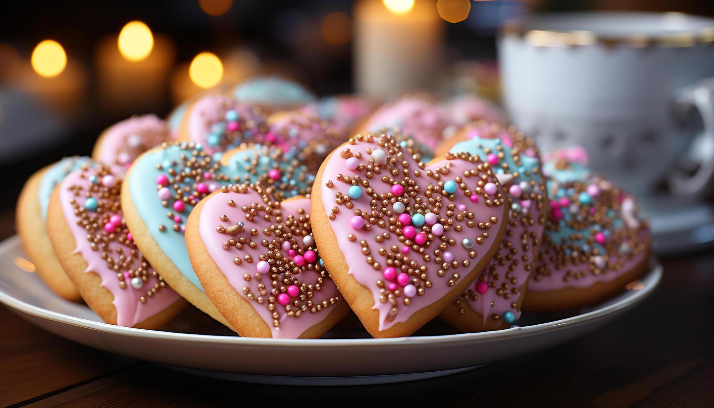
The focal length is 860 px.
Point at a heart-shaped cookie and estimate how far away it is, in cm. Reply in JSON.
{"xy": [519, 231], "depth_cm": 29.8}
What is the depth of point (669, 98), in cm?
40.6
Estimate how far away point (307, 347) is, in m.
0.244
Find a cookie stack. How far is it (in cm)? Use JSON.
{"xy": [330, 219], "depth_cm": 27.0}
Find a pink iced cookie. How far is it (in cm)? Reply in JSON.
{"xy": [403, 229], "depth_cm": 27.4}
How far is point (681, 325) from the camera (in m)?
0.329
